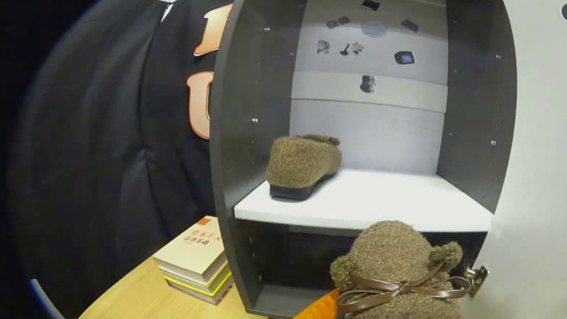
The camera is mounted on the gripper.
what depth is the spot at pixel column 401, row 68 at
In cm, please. 43.5 cm.
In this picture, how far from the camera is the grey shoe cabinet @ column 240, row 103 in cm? 28.2 cm.
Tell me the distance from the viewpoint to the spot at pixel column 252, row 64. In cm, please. 29.4 cm.
